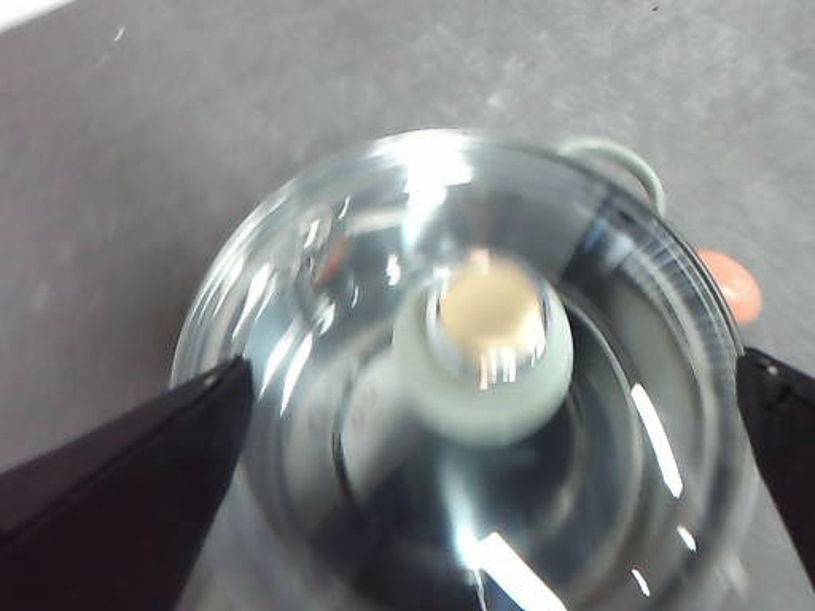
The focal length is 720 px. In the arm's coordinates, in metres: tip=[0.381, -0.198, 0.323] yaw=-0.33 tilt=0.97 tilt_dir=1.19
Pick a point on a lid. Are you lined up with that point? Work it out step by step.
Lid: at (481, 373)
Where the gripper would land if lowered straight down: (456, 597)
Error right in the image ~ 0.004 m
Error up in the image ~ 0.052 m
Image right, in the arm's axes = (cos(yaw), sin(yaw)) = (cos(-0.33), sin(-0.33)) = (0.946, -0.324)
Image up, in the arm's axes = (-sin(yaw), cos(yaw)) = (0.324, 0.946)
Move = error right * image right + error up * image up = 0.004 * (0.946, -0.324) + 0.052 * (0.324, 0.946) = (0.021, 0.048) m
Target = tip + move = (0.381, -0.198) + (0.021, 0.048) = (0.402, -0.150) m
Length of the move = sqrt(0.021**2 + 0.048**2) = 0.052 m
Lined up (within 0.02 m)? 0.052 >= 0.02, so no
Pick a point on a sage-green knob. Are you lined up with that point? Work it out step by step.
Sage-green knob: at (486, 339)
Where the gripper would land if lowered straight down: (456, 597)
Error right in the image ~ 0.006 m
Error up in the image ~ 0.061 m
Image right, in the arm's axes = (cos(yaw), sin(yaw)) = (cos(-0.33), sin(-0.33)) = (0.946, -0.324)
Image up, in the arm's axes = (-sin(yaw), cos(yaw)) = (0.324, 0.946)
Move = error right * image right + error up * image up = 0.006 * (0.946, -0.324) + 0.061 * (0.324, 0.946) = (0.025, 0.056) m
Target = tip + move = (0.381, -0.198) + (0.025, 0.056) = (0.406, -0.142) m
Length of the move = sqrt(0.025**2 + 0.056**2) = 0.061 m
Lined up (within 0.02 m)? 0.061 >= 0.02, so no
